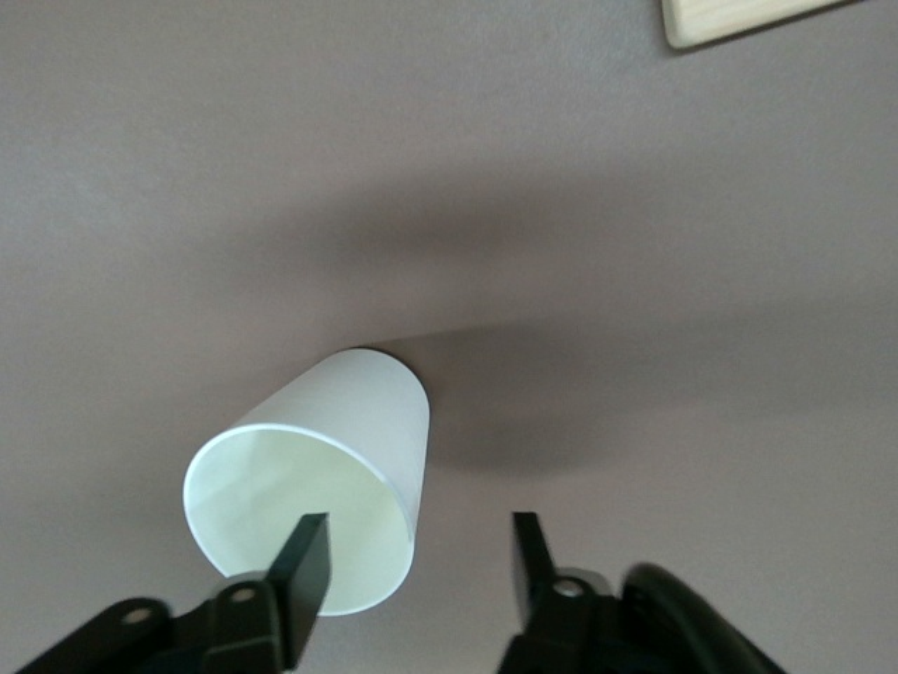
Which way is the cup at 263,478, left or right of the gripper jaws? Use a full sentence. From the hand's current position, the cup at 263,478 is to the left.
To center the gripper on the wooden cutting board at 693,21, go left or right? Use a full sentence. To bring the tool in line with the wooden cutting board at 693,21, nudge it right.
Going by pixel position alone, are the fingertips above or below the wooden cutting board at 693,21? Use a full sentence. In the photo, the fingertips are below the wooden cutting board at 693,21.
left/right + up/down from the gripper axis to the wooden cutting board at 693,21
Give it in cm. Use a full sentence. To line the gripper up with the wooden cutting board at 693,21 in its own frame, it should move 8.5 cm right and 15.6 cm up.
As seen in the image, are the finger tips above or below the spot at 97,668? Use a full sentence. In the image, the finger tips are above the spot at 97,668.
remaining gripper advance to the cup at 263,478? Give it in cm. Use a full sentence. Depth-wise, along the approach, the cup at 263,478 lies in front of the fingers by 3.7 cm.
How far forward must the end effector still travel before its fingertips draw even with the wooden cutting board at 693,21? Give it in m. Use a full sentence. The forward distance from the fingertips along the gripper's pointing direction to the wooden cutting board at 693,21 is 0.019 m.
